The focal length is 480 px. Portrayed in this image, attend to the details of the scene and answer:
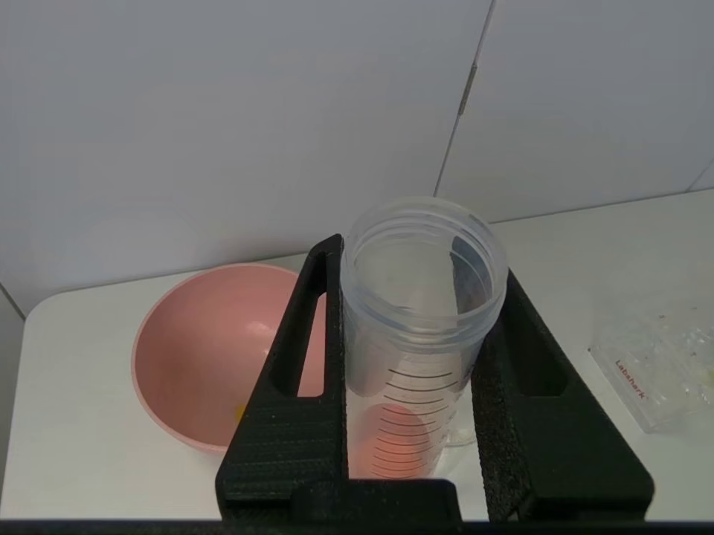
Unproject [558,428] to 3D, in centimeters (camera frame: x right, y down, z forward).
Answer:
(3.0, 2.4, 7.2)

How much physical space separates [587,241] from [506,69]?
0.832ft

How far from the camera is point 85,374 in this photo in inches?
15.60

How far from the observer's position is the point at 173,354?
1.218 feet

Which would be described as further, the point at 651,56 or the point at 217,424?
the point at 651,56

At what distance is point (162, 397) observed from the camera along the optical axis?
1.129 ft

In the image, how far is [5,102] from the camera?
30.0 cm

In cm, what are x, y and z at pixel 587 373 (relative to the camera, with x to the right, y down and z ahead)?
(21.5, 9.9, 44.6)

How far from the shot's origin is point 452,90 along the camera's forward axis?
399 millimetres

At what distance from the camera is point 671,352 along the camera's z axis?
41.5 centimetres

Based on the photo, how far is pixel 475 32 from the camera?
1.192ft

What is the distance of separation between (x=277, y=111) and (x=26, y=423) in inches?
12.11

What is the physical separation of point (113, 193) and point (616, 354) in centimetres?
45.7

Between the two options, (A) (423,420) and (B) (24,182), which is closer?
(A) (423,420)

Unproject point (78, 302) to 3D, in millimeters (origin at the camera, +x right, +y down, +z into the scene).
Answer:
(-253, 31, 435)

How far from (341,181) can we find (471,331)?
36.3 centimetres

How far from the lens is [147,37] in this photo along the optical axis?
29.6 centimetres

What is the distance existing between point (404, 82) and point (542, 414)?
0.35 metres

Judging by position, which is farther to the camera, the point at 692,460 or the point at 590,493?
the point at 692,460

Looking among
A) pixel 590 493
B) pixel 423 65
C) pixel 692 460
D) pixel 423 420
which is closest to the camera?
pixel 590 493

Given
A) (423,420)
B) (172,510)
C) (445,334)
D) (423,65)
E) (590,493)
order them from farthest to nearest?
(423,65)
(172,510)
(423,420)
(445,334)
(590,493)

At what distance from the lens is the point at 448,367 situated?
0.317 feet

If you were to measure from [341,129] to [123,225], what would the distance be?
0.655ft
